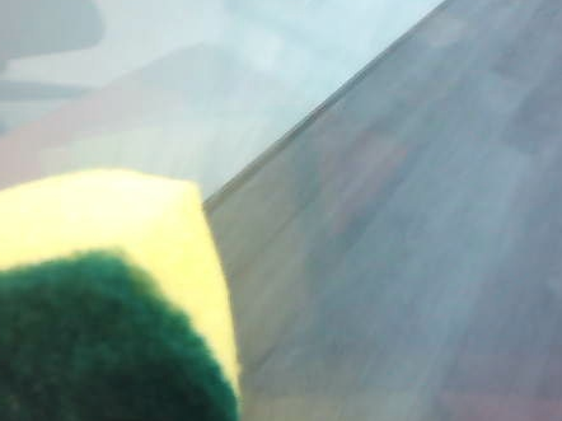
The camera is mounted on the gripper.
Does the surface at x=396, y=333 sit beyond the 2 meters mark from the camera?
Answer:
No.
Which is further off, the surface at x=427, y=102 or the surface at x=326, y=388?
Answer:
surface at x=427, y=102
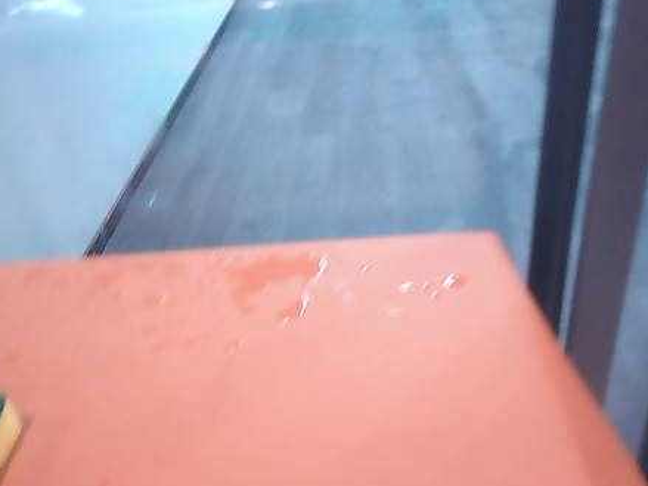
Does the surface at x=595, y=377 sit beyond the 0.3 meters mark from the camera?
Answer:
Yes.
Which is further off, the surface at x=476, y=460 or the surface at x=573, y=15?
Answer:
surface at x=573, y=15
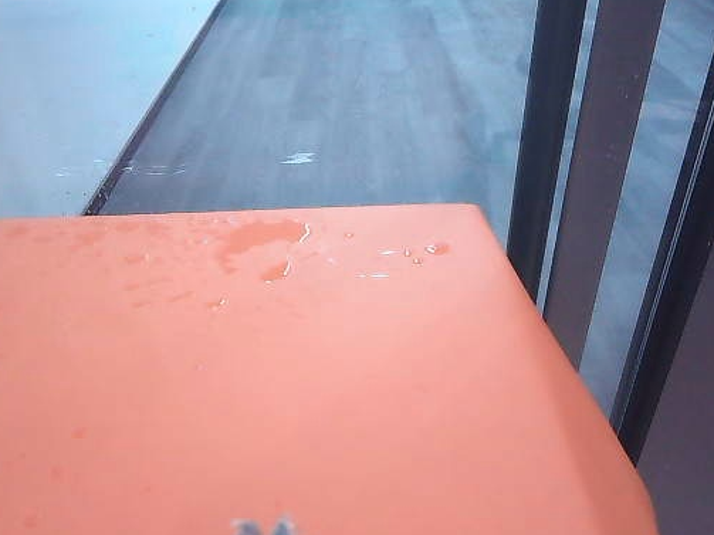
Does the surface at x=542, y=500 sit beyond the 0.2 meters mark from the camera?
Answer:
Yes.
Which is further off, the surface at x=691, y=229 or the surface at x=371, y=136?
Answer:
surface at x=371, y=136
